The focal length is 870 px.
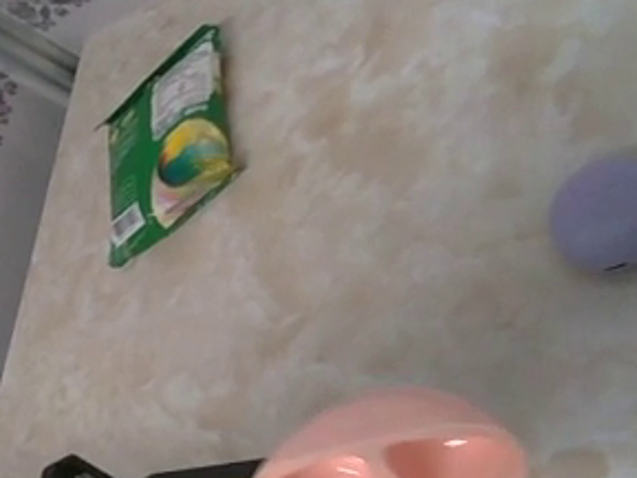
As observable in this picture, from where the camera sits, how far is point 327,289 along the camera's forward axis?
0.50 metres

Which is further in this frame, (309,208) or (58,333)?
(58,333)

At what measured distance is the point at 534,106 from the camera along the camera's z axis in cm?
45.4

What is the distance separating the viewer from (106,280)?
66.6 cm

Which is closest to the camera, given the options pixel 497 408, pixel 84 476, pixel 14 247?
pixel 84 476

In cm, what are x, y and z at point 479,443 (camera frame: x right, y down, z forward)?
(2.5, 3.3, 14.4)

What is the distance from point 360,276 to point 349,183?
0.207ft

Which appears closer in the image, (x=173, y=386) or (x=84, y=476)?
(x=84, y=476)

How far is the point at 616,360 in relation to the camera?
0.38m

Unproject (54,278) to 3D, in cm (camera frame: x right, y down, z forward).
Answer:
(-22.9, 3.4, 72.8)

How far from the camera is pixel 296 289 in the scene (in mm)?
519

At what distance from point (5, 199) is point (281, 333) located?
0.43m

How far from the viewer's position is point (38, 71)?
0.86 m

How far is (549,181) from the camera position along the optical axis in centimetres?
43.1

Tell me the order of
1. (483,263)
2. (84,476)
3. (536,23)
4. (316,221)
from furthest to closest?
(316,221)
(536,23)
(483,263)
(84,476)

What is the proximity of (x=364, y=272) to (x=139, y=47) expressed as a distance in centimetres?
39.0

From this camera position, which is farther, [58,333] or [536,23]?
[58,333]

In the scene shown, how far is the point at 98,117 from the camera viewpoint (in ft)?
2.55

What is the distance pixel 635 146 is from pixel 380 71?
7.04 inches

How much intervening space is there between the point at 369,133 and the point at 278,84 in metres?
0.11

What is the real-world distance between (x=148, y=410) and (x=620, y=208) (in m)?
0.33

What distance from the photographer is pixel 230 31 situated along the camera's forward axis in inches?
26.61

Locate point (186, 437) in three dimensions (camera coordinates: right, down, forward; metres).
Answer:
(-0.083, 0.125, 0.534)
